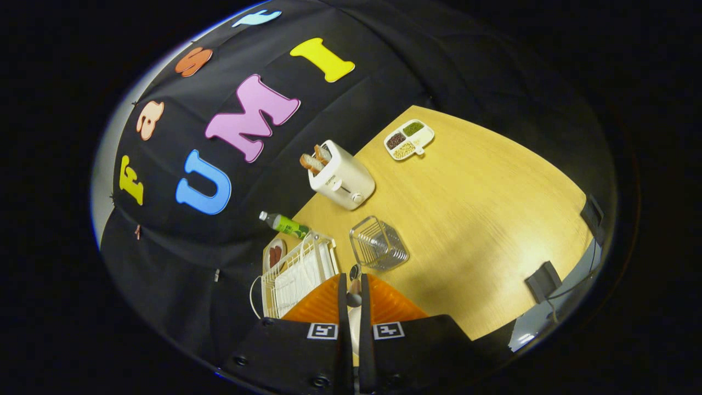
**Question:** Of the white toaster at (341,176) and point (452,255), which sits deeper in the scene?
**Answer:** white toaster at (341,176)

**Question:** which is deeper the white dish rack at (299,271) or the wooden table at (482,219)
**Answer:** white dish rack

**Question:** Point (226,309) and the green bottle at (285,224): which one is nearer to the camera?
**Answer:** green bottle at (285,224)

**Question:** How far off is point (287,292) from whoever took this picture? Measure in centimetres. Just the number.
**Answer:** 55.8

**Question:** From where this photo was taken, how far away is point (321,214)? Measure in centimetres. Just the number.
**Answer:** 65.4

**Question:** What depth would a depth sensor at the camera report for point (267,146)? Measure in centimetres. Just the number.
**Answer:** 63.6

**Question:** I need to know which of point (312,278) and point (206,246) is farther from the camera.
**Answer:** point (206,246)

